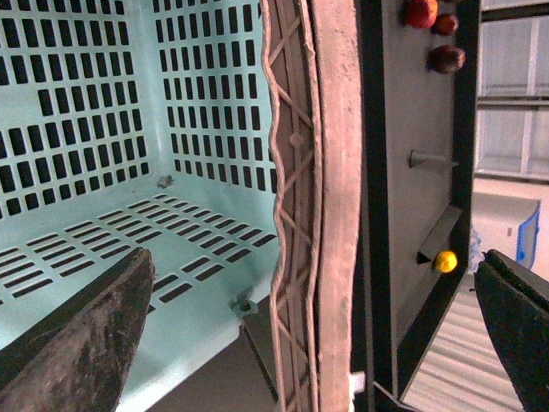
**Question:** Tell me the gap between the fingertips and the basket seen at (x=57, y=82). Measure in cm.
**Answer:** Approximately 31.6 centimeters.

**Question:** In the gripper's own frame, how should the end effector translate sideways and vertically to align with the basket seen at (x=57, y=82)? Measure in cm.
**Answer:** 19.1 centimeters left, 2.8 centimeters down.

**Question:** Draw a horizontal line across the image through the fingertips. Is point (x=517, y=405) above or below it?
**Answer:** Below.

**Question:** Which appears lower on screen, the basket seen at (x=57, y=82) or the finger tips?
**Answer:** The finger tips.

